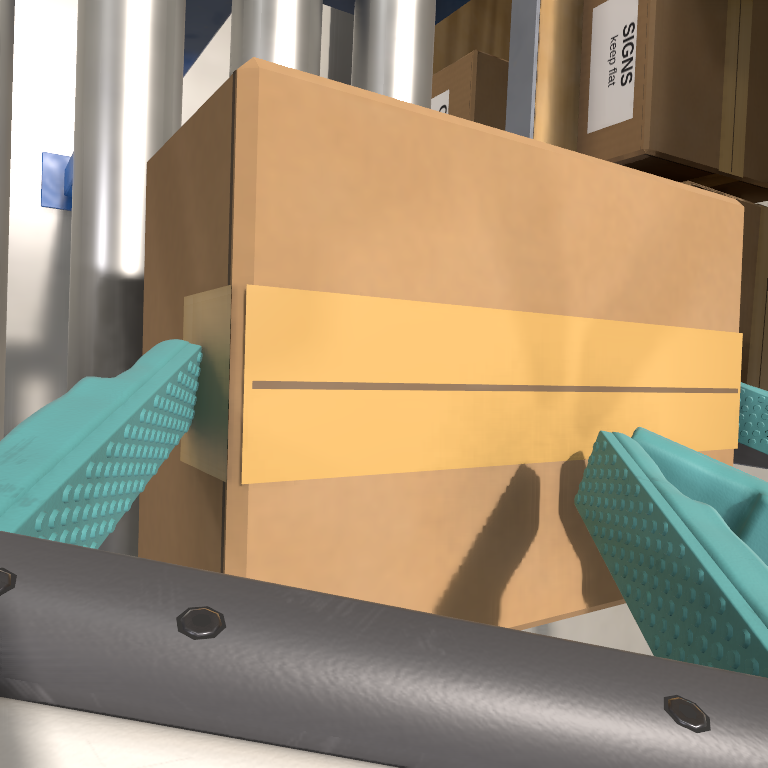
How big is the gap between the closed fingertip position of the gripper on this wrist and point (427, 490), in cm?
2.1

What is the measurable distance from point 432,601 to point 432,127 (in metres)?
0.14

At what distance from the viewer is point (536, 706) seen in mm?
65

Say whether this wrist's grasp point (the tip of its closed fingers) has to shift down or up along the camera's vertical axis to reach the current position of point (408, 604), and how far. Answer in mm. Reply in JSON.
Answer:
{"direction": "down", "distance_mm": 51}

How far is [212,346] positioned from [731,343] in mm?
211

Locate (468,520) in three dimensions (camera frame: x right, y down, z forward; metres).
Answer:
(0.025, 0.041, 0.199)

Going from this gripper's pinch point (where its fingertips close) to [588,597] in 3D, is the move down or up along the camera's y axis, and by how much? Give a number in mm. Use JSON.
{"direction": "down", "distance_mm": 62}

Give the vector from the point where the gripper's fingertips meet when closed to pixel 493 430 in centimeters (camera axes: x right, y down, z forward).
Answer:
(3.0, 0.2, 1.7)

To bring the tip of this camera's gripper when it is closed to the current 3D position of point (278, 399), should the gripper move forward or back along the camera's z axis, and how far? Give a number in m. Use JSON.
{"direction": "back", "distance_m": 0.022}

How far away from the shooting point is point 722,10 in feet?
2.44

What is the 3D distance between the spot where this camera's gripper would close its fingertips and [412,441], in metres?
0.007

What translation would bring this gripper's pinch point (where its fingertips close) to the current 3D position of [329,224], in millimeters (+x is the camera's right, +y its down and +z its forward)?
(-17, -53, -15)

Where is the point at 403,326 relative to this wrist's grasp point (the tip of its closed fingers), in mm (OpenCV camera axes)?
(2, -28, -2)

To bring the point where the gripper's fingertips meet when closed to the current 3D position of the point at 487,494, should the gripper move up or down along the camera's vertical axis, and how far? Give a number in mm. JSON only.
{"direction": "down", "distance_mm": 22}

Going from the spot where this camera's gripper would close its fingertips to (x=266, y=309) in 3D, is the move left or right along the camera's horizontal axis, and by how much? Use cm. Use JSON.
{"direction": "left", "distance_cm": 3.2}

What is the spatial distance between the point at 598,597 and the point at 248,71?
199 millimetres

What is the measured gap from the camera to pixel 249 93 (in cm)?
15.9

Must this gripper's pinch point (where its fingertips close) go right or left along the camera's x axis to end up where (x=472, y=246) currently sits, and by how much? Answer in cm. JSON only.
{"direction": "right", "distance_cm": 2.3}

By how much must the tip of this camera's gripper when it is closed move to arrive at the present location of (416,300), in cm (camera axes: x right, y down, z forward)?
(0.6, -3.5, 0.0)

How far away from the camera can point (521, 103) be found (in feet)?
2.47
